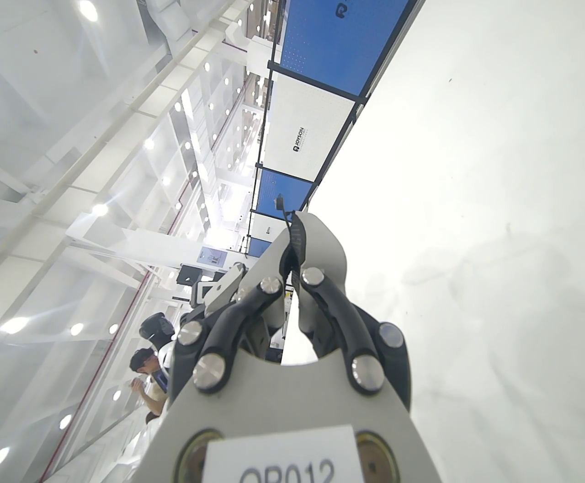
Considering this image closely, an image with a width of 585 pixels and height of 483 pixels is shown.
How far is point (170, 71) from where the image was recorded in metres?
4.292

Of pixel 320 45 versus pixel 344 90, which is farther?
pixel 344 90

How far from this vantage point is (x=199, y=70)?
15.106ft

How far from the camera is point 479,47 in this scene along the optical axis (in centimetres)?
18.7

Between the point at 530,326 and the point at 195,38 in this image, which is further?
the point at 195,38

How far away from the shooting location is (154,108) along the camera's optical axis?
391.3 centimetres

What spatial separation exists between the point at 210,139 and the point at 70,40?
3.038 m

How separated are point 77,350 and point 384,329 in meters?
5.775

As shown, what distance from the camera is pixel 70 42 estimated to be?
274.6 cm

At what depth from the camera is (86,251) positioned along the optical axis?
343.3 centimetres

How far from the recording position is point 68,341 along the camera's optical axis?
136.71 inches

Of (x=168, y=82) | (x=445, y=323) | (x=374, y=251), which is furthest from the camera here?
(x=168, y=82)

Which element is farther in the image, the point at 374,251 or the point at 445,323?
the point at 374,251

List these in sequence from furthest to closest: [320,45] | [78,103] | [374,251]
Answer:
[78,103], [320,45], [374,251]

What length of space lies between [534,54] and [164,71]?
6.001 m

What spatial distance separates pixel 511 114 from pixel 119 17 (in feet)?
18.191

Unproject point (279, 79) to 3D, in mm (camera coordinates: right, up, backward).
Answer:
(-183, 1642, -2200)

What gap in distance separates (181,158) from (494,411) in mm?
6371

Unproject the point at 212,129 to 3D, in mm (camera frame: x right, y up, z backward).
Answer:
(-2332, 2863, -5685)

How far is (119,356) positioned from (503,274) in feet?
20.370

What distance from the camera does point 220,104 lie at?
582.0cm

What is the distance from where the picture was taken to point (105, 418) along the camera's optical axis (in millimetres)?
4147

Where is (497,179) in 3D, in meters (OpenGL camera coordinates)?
(0.139, 0.036, -0.142)
